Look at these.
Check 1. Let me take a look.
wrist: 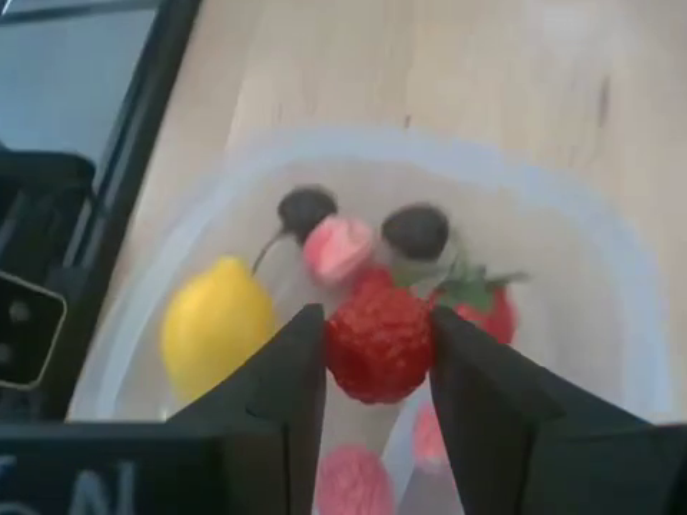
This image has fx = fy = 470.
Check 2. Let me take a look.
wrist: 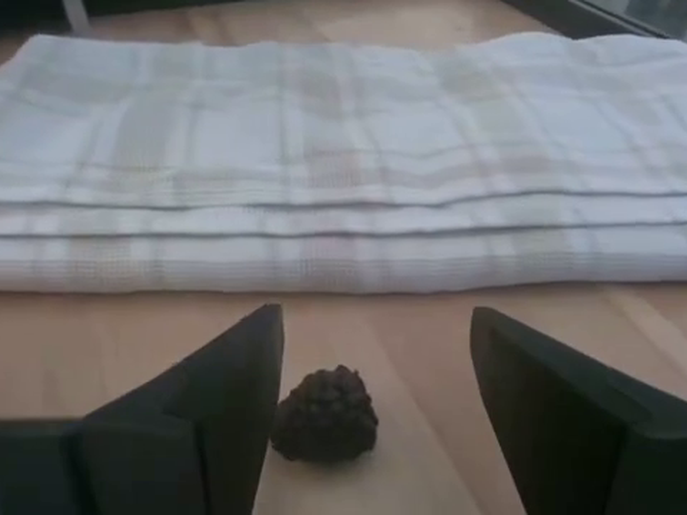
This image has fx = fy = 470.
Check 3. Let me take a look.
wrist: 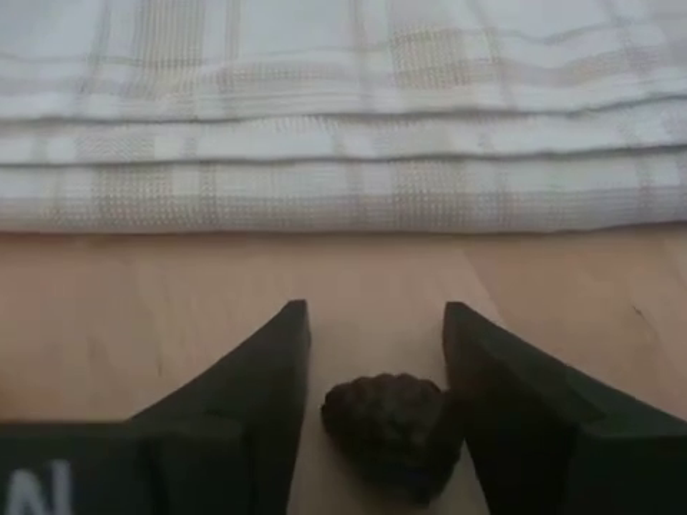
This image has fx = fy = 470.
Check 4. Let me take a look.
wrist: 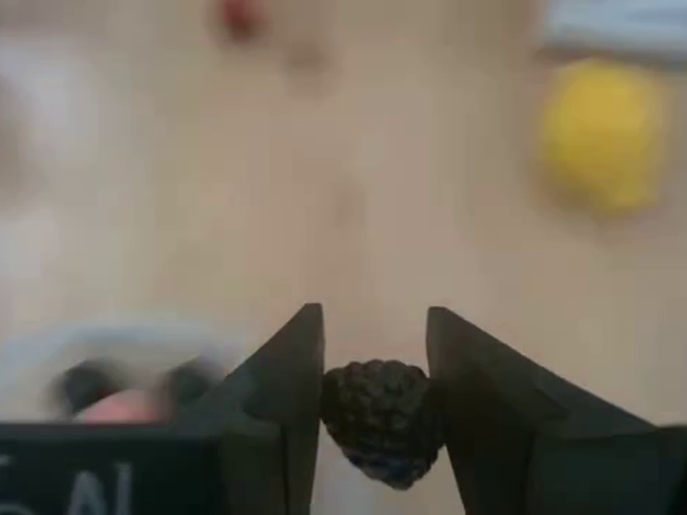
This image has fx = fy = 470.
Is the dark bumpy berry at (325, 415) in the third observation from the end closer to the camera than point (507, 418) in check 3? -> No.
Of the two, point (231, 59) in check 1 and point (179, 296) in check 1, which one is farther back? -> Point (231, 59) in check 1.
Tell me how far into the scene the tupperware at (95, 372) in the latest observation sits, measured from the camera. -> 195 millimetres.
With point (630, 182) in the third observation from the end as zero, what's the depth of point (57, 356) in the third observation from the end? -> -40 millimetres.
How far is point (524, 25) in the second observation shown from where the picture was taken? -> 329 millimetres.
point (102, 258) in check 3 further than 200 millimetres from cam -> No.
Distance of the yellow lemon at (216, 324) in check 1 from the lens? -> 165 millimetres.
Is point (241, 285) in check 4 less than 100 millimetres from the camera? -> No.
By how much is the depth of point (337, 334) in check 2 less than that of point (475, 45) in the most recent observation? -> 90 millimetres.
